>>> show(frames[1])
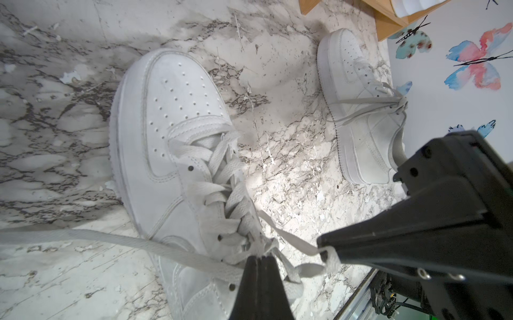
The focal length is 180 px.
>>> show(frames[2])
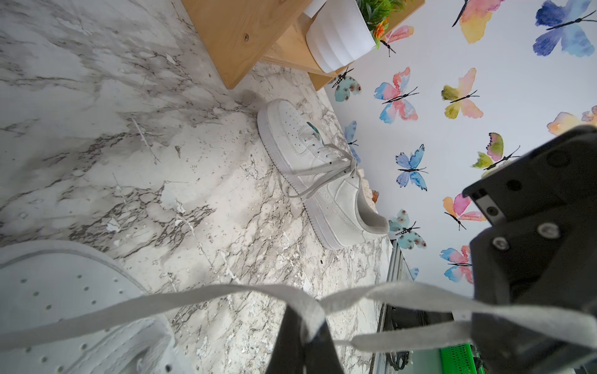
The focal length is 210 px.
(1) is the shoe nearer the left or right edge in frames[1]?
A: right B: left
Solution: A: right
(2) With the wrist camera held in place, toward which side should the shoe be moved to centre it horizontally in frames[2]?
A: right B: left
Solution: A: right
